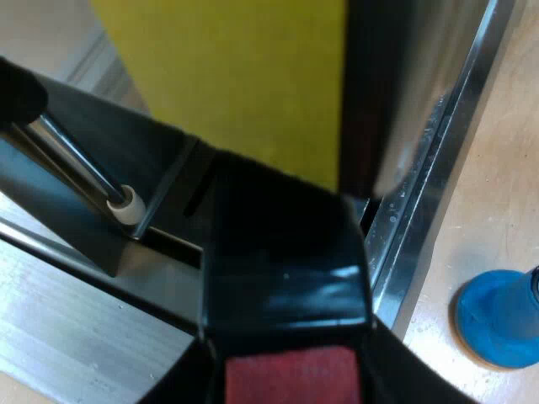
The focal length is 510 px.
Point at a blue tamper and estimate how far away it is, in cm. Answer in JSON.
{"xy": [501, 315], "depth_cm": 24.5}
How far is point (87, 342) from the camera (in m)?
0.237
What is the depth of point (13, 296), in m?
0.248
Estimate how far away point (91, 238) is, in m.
0.228
